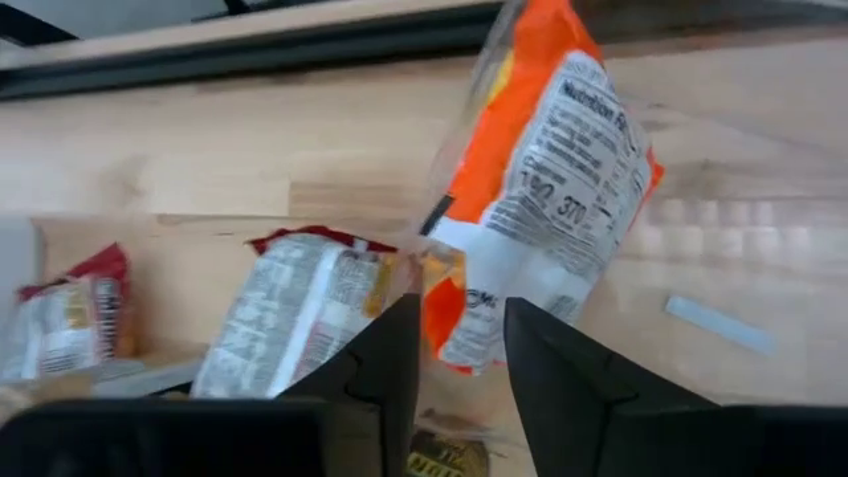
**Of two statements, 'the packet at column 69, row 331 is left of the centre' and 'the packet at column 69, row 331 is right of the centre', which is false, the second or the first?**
The second.

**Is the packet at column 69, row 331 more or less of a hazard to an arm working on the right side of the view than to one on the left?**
Less.

